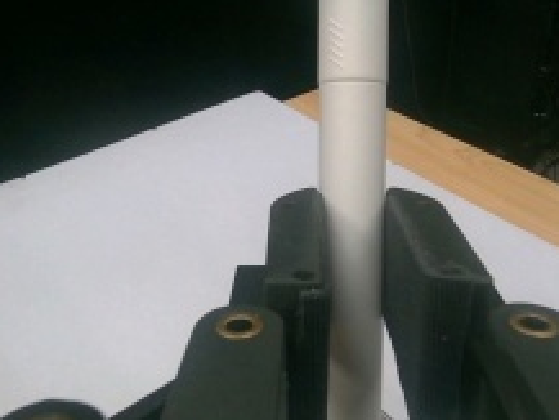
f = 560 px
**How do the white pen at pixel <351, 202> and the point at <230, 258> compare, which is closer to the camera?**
The white pen at pixel <351, 202>.

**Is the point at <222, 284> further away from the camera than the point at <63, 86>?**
Nope.

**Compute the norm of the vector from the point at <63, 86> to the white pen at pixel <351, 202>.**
56 centimetres.

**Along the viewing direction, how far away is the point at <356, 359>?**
9 centimetres.

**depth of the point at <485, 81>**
171 centimetres.

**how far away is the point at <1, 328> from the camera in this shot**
34 centimetres.

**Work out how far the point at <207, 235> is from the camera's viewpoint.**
41 centimetres.

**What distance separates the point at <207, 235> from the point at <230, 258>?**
3 centimetres.

